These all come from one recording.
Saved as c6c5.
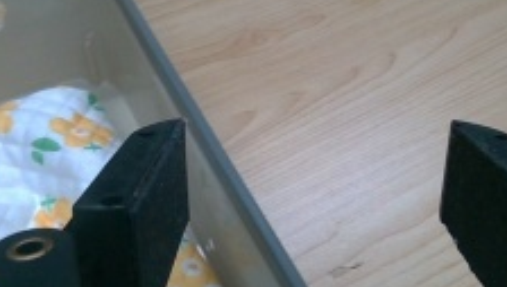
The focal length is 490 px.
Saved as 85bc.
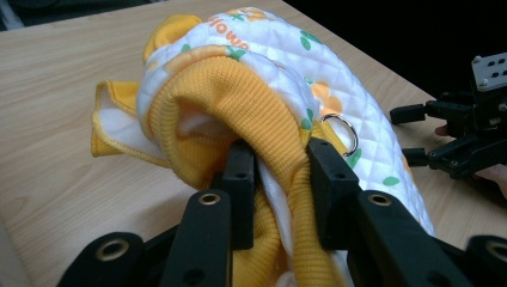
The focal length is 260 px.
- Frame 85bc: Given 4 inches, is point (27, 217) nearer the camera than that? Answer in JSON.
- {"value": false}
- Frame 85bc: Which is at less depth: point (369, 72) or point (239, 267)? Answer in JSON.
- {"value": "point (239, 267)"}
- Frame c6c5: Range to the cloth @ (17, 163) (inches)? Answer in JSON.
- {"value_in": 9.5}
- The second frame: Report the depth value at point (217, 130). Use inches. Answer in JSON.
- {"value_in": 3.9}
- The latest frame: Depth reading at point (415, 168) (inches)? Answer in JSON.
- {"value_in": 12.6}
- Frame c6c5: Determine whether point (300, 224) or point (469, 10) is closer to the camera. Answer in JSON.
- {"value": "point (300, 224)"}
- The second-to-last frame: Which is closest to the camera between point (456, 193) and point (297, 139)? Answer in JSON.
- {"value": "point (456, 193)"}
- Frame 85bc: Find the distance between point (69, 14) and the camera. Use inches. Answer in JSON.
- {"value_in": 52.9}
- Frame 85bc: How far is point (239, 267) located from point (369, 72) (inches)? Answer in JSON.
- {"value_in": 16.9}
